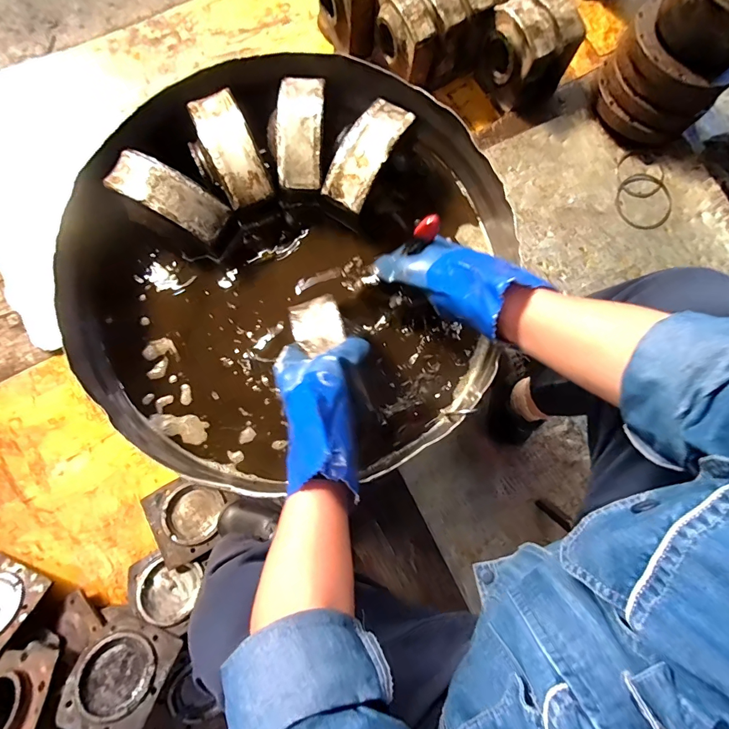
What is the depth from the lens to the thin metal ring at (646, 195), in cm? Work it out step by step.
Opposite edges: (643, 172), (643, 230)
Actual size across the line of sight ≈ 14.1 cm
Apparent size = 230 - 172 = 58 px
Focal length ≈ 400 px
Depth = focal length * actual size / apparent size = 400 * 14.1 / 58 = 97.2 cm
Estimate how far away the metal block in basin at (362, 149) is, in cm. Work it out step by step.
Opposite edges: (393, 104), (335, 202)
Actual size across the line of sight ≈ 15.4 cm
Apparent size = sqrt((393 - 335)^2 + (202 - 104)^2) = 114 px
Depth = focal length * actual size / apparent size = 400 * 15.4 / 114 = 54.0 cm
